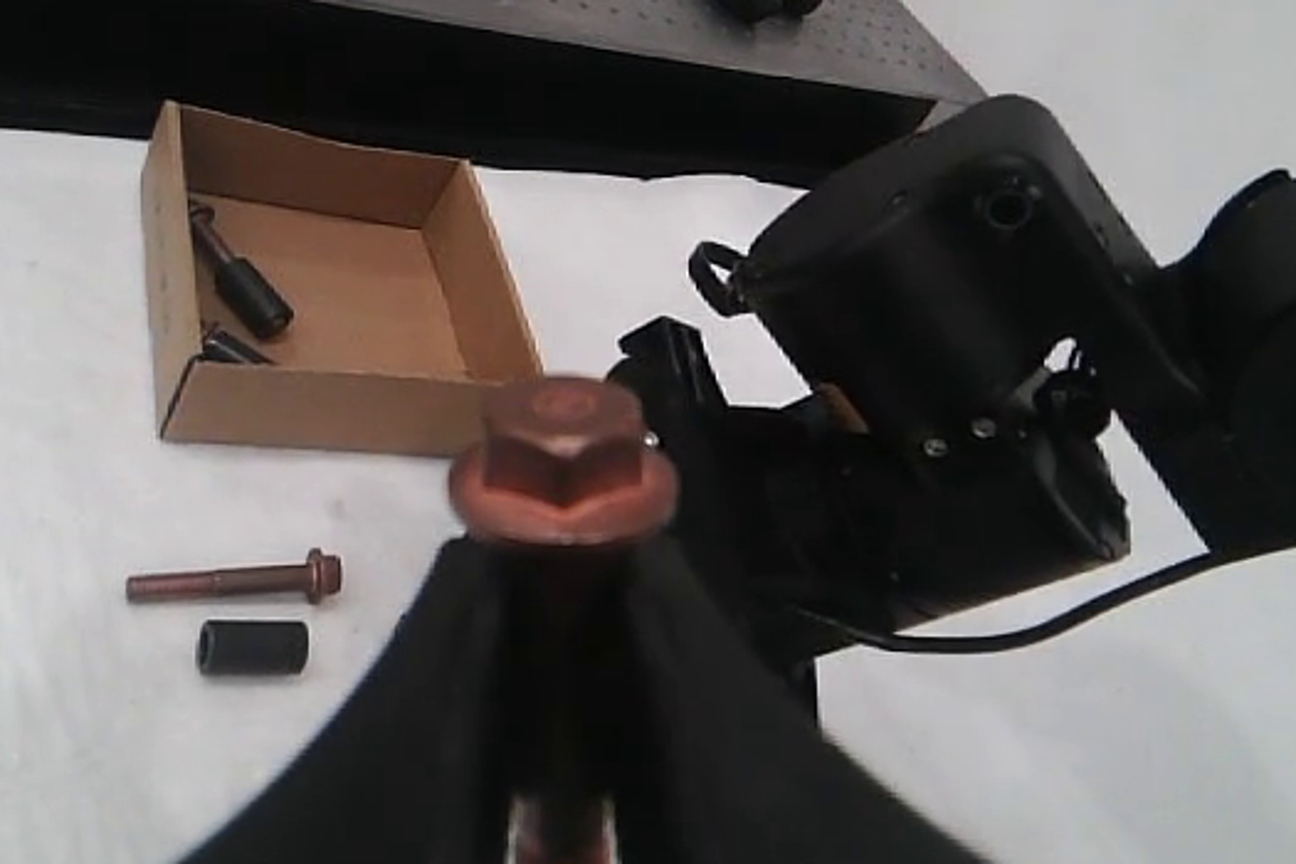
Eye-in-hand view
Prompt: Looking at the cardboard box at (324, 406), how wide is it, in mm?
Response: 156 millimeters

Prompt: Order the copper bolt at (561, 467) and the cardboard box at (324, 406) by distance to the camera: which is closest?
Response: The copper bolt

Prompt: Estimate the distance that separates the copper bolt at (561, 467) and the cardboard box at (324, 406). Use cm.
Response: 38.2 centimeters

